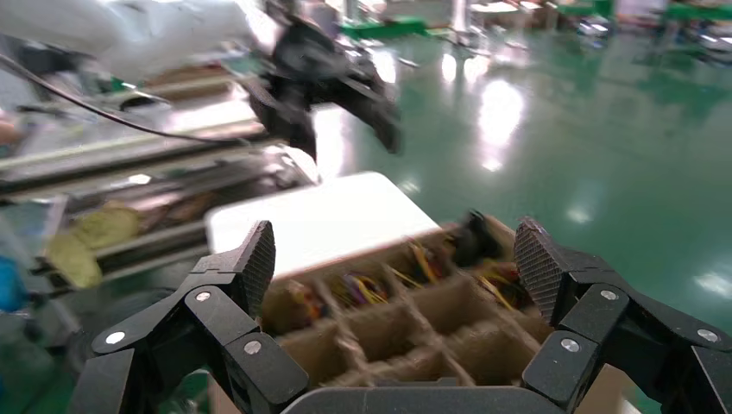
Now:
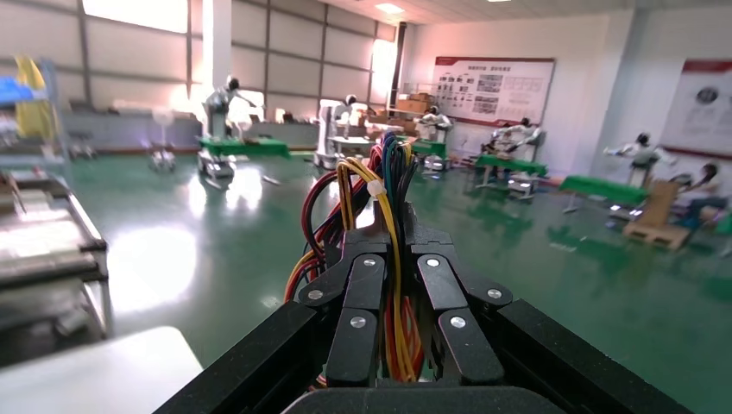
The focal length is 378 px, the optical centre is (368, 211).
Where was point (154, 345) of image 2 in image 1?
[370, 184]
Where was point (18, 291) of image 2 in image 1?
[260, 145]
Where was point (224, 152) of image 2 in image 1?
[364, 35]
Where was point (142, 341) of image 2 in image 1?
[360, 181]
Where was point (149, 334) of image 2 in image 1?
[363, 176]
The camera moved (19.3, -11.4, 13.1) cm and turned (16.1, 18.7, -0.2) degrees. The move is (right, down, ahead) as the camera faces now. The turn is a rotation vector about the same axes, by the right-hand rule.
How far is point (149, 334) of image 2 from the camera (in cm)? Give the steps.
Same point in image 1: (363, 176)
Lens distortion: small
With the camera's turn undone = (363, 176) rotated by (-16.1, -18.7, 0.2) degrees = (233, 285)
Parallax in x = 233 - 149 = 84 px
Pixels from centre = 233 - 368 = -135 px
Depth = (focal length * move right - pixels from centre * move ahead) / parallax = (378 * 19.3 - (-135) * 13.1) / 84 = (7295.4 - (-1768.5)) / 84 = 9063.9 / 84 = 107.9 cm
